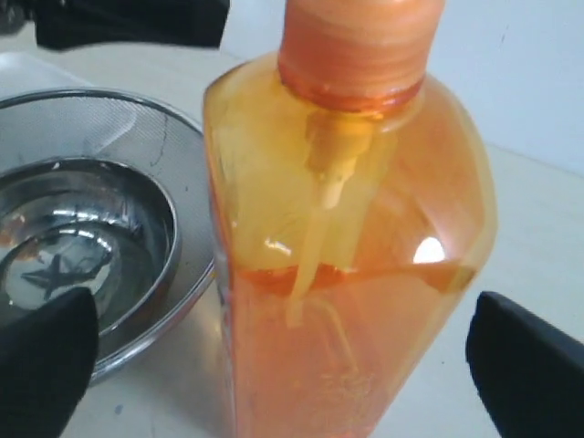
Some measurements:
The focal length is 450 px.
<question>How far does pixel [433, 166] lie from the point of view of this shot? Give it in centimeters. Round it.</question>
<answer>Close to 41 cm.</answer>
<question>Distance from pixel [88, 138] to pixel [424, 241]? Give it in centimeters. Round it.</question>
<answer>They're about 27 cm apart.</answer>
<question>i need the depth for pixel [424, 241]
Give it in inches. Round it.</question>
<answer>Around 14 in.</answer>
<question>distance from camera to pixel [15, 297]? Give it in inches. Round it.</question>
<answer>It's 11 in away.</answer>
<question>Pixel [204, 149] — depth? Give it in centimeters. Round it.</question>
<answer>About 32 cm from the camera.</answer>
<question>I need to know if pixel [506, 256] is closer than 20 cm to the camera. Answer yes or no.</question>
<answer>No</answer>
